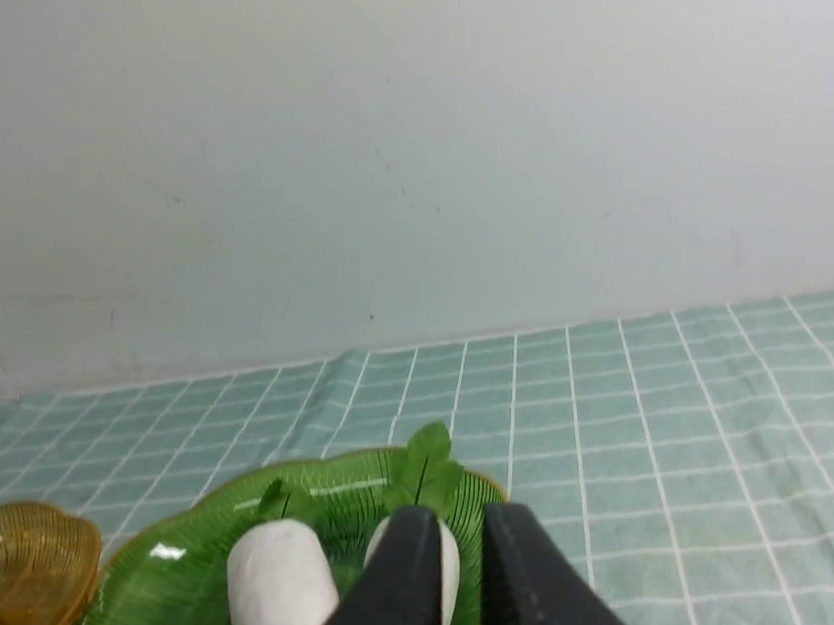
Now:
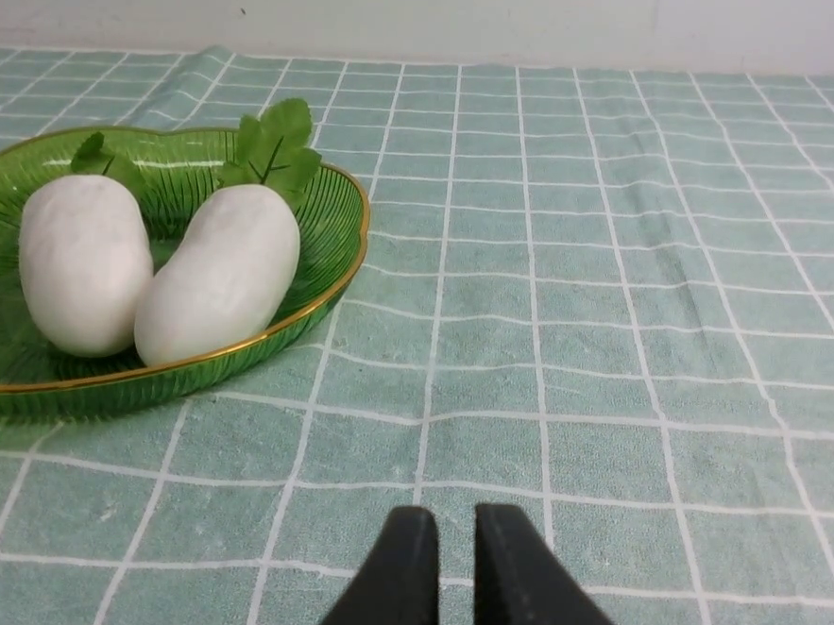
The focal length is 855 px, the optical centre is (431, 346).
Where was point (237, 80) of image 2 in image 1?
[375, 379]
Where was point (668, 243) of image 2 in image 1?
[800, 492]
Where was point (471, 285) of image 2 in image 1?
[620, 567]
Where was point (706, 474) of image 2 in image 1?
out of view
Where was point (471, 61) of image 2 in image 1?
[576, 321]
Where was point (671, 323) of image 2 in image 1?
[820, 582]
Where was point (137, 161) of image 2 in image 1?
[310, 490]
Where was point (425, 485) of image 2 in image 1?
out of view
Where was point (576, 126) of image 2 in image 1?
[686, 375]
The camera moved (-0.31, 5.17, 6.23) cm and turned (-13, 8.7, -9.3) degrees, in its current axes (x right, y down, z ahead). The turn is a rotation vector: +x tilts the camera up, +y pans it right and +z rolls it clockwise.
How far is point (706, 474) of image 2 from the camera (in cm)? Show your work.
Same point in image 1: out of view, so can't triangulate
Depth ≈ 32.7 cm
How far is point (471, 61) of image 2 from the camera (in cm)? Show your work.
Same point in image 1: (576, 321)
Lens distortion: small
Without the rotation = (576, 321) rotated by (13, -8.7, 9.3) degrees = (465, 138)
Disparity in y = 138 − 61 = 77 px
Pixels from centre = 138 − 346 = -208 px
Depth = (focal length × move down − pixels from centre × move ahead) / disparity = (855 × 5.17 − (-208) × 6.23) / 77 = (4420.35 − (-1295.84)) / 77 = 5716.19 / 77 = 74.2 cm
